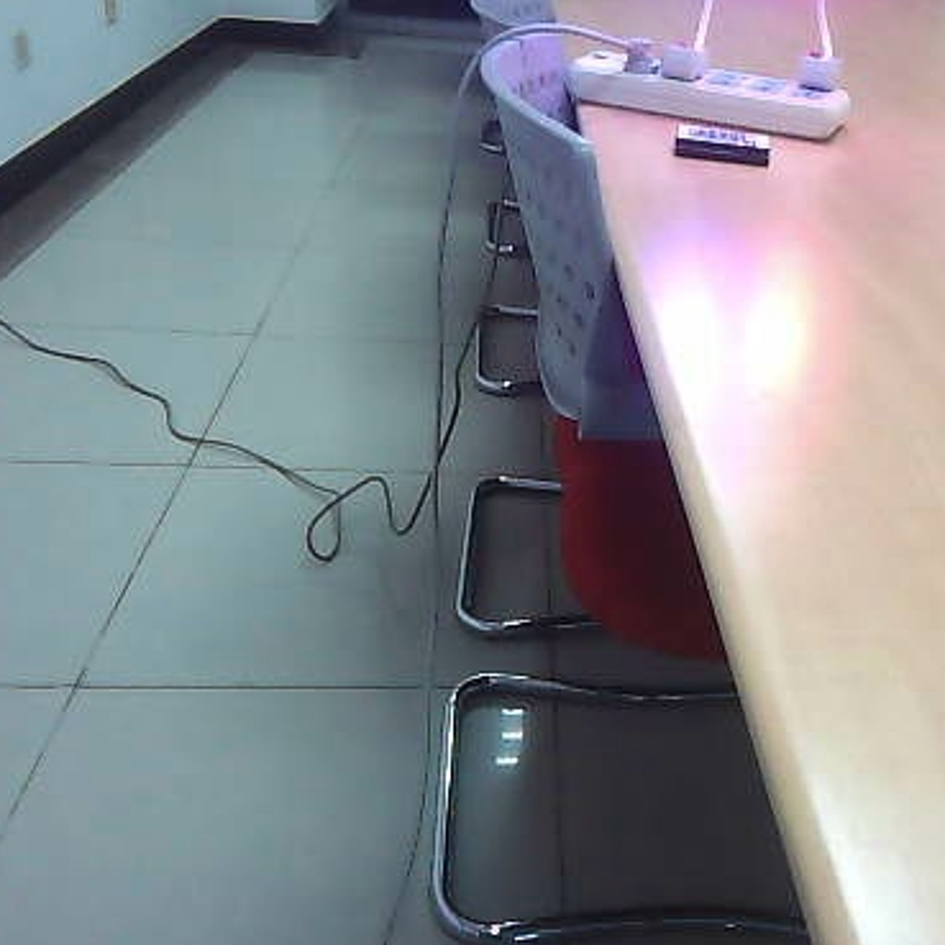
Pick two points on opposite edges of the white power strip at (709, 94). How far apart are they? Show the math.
Real span ≈ 28.2 cm
Edges: (569, 71), (847, 117)
Span in the image = √((847 − 569)² + (117 − 71)²) = 282 px
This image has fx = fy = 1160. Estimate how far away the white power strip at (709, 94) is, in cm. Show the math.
Distance from the camera = focal length × real span ÷ span in the image = 1160 × 28.2 ÷ 282 = 116.0 cm
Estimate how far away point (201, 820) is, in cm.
135.2
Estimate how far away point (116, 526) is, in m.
1.882
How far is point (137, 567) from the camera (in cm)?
178.3
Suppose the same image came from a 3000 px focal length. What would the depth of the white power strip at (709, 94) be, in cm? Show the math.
Distance from the camera = focal length × real span ÷ span in the image = 3000 × 28.2 ÷ 282 = 300.0 cm
